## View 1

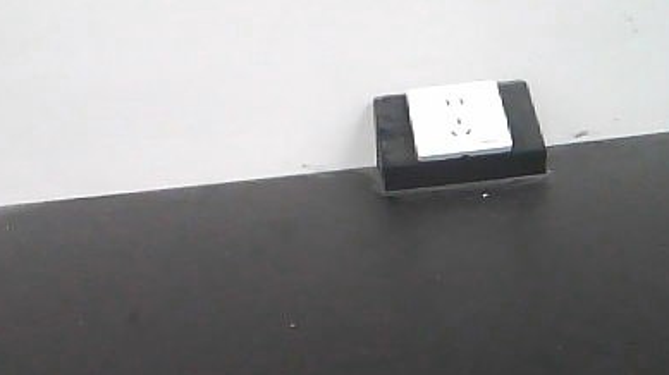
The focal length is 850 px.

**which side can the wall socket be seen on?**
Right

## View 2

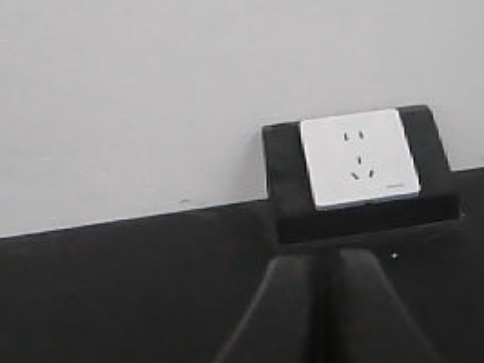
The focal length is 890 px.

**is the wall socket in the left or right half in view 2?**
Right

